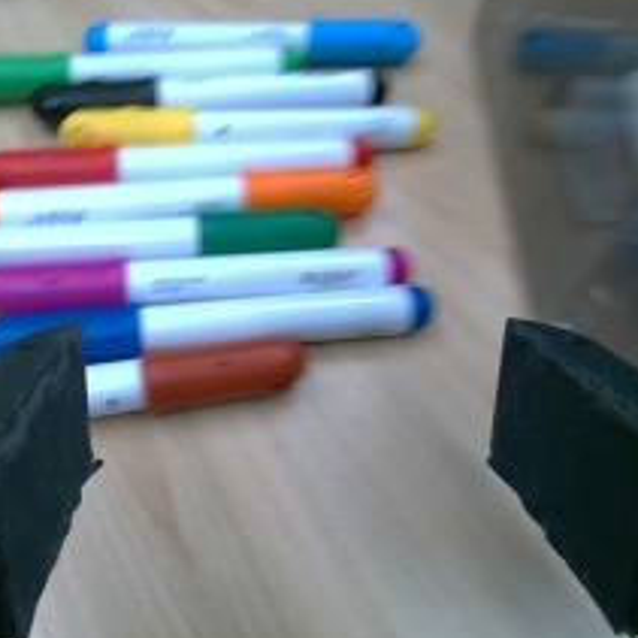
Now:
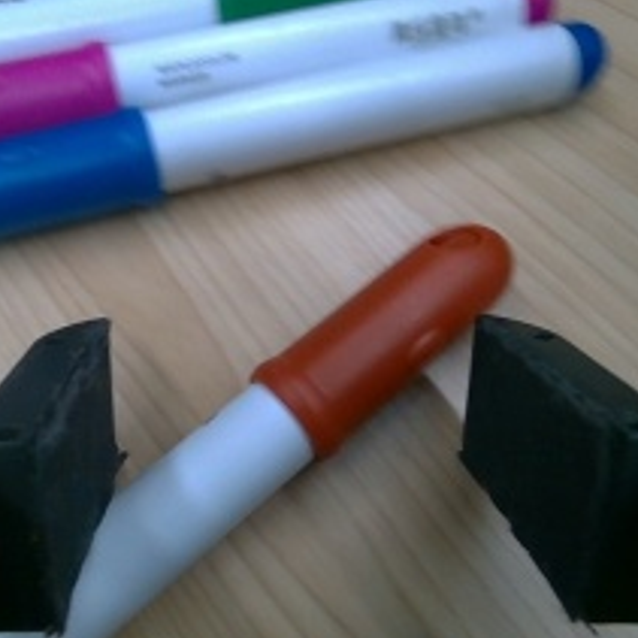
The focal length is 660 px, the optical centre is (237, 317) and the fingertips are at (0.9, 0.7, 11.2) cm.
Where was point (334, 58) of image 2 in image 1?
[264, 287]
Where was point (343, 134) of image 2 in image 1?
[260, 336]
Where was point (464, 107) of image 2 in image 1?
[339, 329]
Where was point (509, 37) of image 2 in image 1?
[374, 289]
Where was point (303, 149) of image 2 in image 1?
[235, 342]
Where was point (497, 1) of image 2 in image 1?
[371, 266]
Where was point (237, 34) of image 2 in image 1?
[208, 264]
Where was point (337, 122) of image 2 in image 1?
[257, 329]
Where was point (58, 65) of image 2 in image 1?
[97, 269]
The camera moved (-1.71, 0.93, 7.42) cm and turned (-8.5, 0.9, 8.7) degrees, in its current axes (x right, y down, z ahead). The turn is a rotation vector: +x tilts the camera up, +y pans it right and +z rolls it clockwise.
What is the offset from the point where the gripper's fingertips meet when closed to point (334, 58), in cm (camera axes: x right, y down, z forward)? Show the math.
Match in image 1: (264, 287)
Lens distortion: small
With the camera's turn undone = (264, 287) rotated by (8.5, -0.9, -8.7) degrees = (242, 185)
Parallax in y = 185 - 58 = 127 px
Pixels from centre = 185 - 317 = -132 px
Depth = (focal length * move down - pixels from centre * move ahead) / parallax = (660 * 0.93 - (-132) * 7.42) / 127 = (613.8 - (-979.44)) / 127 = 1593.24 / 127 = 12.5 cm
Right of the camera = (x - centre x) * depth / focal length = (334 - 237) * 12.5 / 660 = 1.8 cm
Down from the camera = (y - centre y) * depth / focal length = (58 - 317) * 12.5 / 660 = -4.9 cm
From the fingertips = (right, down, depth) - fingertips = (1.8, -4.9, 12.5) - (0.9, 0.7, 11.2) = (0.9, -5.6, 1.3) cm
Would closing now pinch that exact spot? no
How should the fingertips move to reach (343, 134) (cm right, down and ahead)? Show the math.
Match in image 1: (260, 336)
Lens distortion: small
With the camera's turn undone = (260, 336) rotated by (8.5, -0.9, -8.7) degrees = (245, 235)
Parallax in y = 235 - 134 = 101 px
Pixels from centre = 235 - 317 = -82 px
Depth = (focal length * move down - pixels from centre * move ahead) / parallax = (660 * 0.93 - (-82) * 7.42) / 101 = (613.8 - (-608.44)) / 101 = 1222.24 / 101 = 12.1 cm
Right of the camera = (x - centre x) * depth / focal length = (343 - 237) * 12.1 / 660 = 1.9 cm
Down from the camera = (y - centre y) * depth / focal length = (134 - 317) * 12.1 / 660 = -3.4 cm
From the fingertips = (right, down, depth) - fingertips = (1.9, -3.4, 12.1) - (0.9, 0.7, 11.2) = (1.0, -4.1, 0.9) cm
Would closing now pinch that exact spot? no
